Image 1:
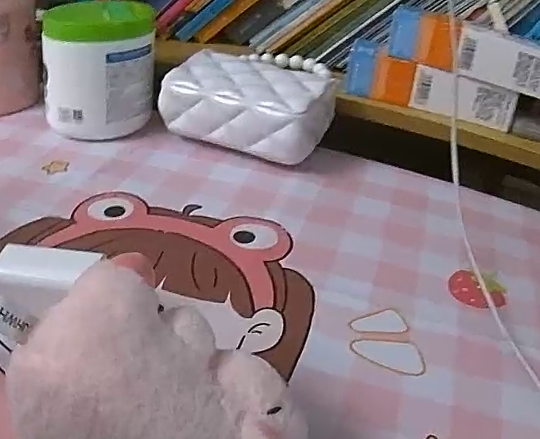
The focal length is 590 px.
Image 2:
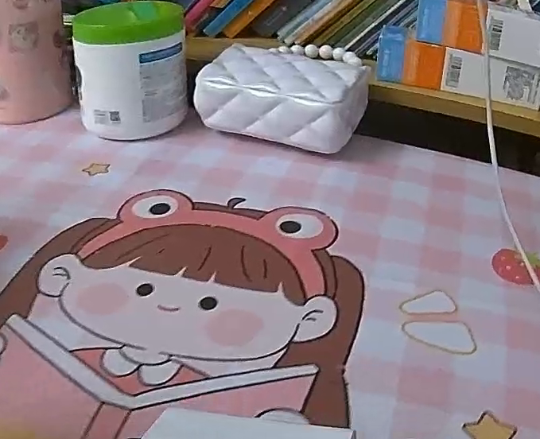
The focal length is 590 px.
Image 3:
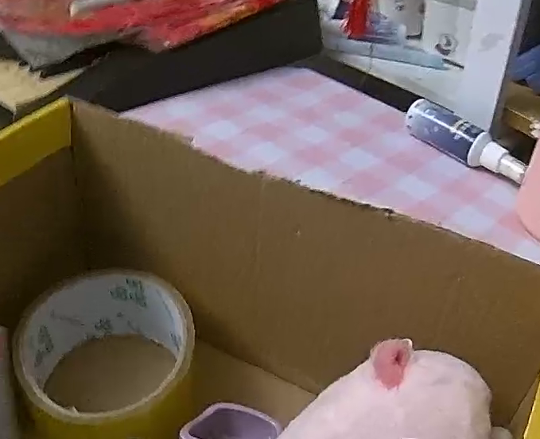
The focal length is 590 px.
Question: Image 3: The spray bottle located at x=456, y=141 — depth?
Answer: about 48.4cm

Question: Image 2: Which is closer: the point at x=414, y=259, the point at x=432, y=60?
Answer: the point at x=414, y=259

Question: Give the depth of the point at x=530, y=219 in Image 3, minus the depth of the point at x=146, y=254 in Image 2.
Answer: 6.0cm

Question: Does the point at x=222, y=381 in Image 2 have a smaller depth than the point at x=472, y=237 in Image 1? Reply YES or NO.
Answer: YES

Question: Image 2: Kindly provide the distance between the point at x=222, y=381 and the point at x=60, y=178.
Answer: about 23.4cm

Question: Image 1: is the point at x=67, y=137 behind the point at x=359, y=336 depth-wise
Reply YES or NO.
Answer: YES

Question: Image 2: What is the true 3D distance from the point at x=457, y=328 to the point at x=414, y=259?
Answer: about 6.2cm

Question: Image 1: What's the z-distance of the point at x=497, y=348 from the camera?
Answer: about 30.8cm

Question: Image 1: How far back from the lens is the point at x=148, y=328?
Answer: about 18.7cm

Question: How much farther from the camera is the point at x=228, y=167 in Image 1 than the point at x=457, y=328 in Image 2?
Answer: 14.8cm

